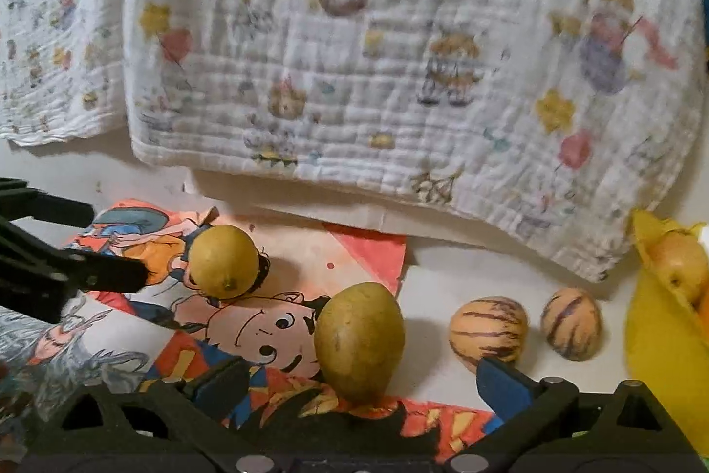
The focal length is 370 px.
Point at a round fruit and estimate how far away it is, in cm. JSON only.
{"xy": [225, 261], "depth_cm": 25.2}
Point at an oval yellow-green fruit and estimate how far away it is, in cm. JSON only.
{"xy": [358, 340], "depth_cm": 19.3}
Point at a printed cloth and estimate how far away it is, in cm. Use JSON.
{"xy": [383, 80], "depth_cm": 23.2}
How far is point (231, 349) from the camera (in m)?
0.23
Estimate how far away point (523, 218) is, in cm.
25.1
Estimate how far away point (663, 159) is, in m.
0.19
